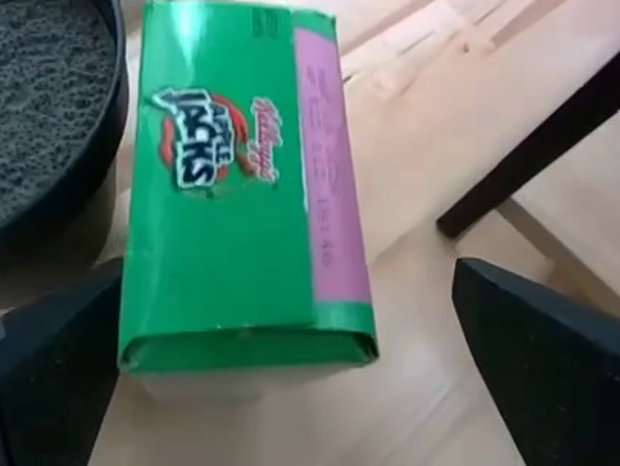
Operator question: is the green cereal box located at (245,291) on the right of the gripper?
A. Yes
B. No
B. No
